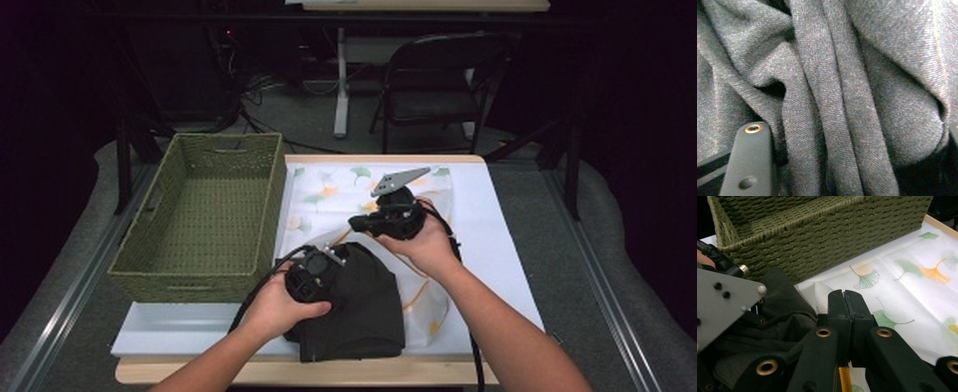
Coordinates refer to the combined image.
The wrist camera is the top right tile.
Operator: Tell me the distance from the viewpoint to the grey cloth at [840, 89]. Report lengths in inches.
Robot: 2.6 in.
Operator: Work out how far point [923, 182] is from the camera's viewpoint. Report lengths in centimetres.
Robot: I'd estimate 6.9 cm.
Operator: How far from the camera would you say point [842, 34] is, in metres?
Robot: 0.067 m.
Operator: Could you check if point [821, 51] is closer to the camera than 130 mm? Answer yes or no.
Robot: yes
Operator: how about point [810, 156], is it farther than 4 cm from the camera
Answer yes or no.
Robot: yes
